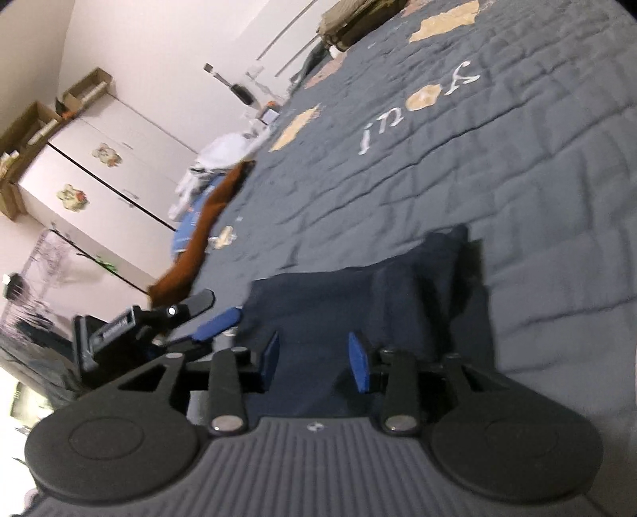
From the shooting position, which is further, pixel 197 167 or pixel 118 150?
pixel 118 150

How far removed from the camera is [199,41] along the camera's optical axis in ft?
4.66

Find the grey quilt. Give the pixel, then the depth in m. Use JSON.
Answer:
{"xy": [497, 166], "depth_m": 0.193}

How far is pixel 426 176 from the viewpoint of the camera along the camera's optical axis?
0.836 ft

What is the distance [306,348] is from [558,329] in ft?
0.53

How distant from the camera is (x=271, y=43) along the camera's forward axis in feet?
4.44

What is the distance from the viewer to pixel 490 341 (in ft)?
0.44

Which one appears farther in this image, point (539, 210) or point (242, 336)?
point (242, 336)

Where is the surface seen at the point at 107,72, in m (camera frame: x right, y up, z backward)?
(-1.733, 1.623, -1.601)

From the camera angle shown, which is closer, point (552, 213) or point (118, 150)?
point (552, 213)

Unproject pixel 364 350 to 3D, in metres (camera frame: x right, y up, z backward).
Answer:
(0.017, -0.029, -0.099)

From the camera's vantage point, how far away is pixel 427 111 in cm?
30.4

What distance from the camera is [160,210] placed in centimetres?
196.3

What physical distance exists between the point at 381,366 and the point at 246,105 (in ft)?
7.10

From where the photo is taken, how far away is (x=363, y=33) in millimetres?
941

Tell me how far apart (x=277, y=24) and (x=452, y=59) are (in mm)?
1439

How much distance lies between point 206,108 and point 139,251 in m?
1.17

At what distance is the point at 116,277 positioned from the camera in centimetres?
198.4
